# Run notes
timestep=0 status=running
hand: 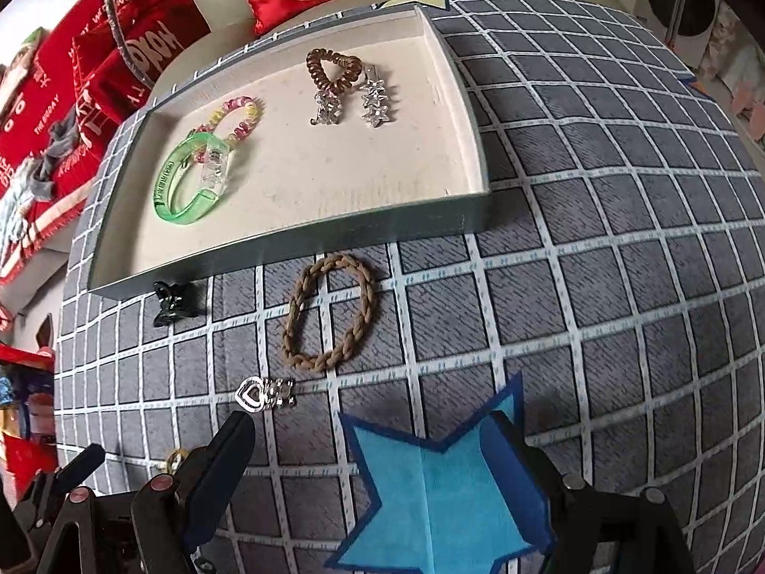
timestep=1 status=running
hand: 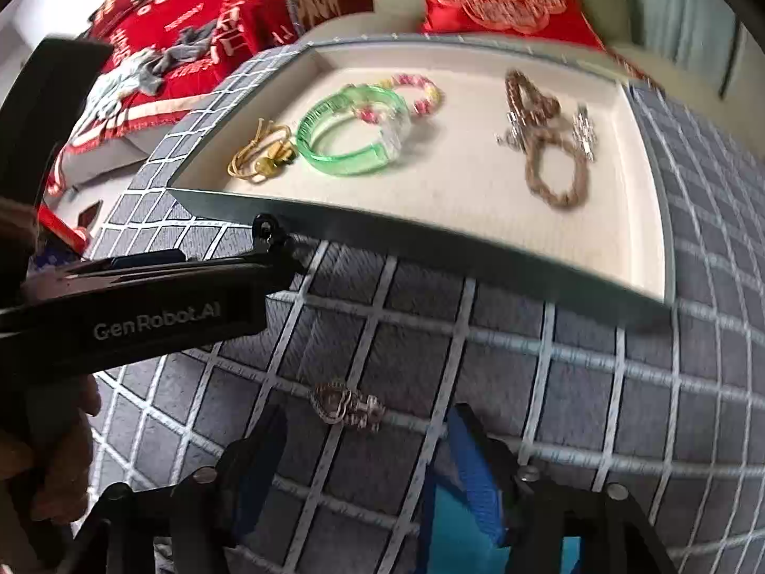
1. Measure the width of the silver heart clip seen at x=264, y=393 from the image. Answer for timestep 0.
1.8 centimetres
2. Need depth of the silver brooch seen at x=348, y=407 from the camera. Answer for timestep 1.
13.6 centimetres
